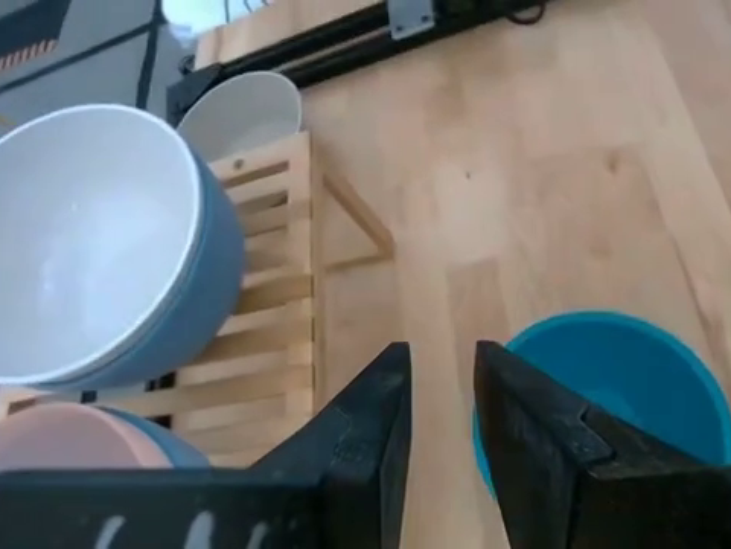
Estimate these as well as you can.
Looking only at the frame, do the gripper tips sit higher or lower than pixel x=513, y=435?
higher
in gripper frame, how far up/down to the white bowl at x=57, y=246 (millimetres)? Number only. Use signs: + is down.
22
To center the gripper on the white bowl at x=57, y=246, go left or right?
left
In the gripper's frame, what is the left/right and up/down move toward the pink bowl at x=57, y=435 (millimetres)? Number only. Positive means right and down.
-162, 80
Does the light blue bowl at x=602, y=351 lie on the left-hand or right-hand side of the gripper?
right
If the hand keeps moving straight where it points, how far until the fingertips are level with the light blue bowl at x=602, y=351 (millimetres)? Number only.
214
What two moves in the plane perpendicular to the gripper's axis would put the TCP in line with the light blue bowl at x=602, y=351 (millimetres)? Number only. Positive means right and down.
127, 111
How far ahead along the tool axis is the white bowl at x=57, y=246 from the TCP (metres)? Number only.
0.172
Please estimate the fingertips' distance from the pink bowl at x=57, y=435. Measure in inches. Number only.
7.7
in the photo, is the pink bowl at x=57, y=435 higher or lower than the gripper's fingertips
lower
